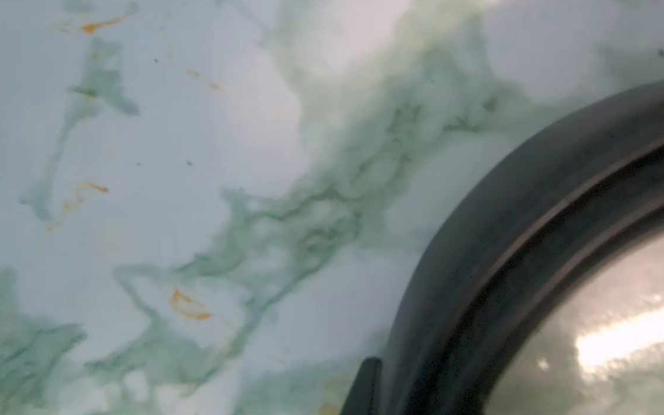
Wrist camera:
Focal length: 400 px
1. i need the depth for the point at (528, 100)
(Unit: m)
0.076m
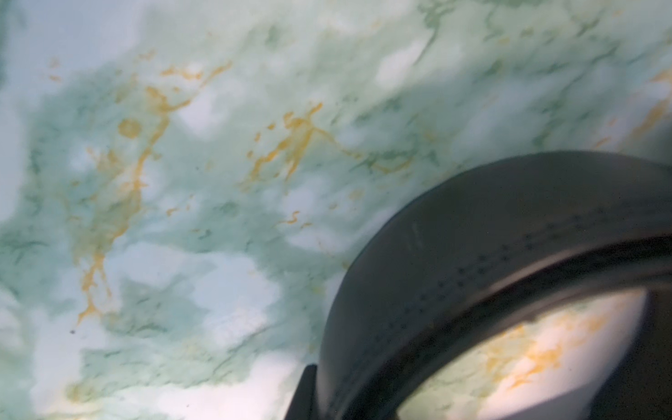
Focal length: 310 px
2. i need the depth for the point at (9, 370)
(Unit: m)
0.102m
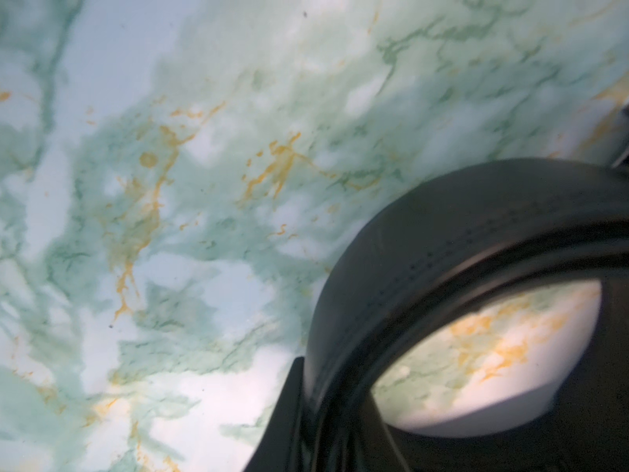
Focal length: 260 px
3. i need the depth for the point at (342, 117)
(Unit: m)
0.068m
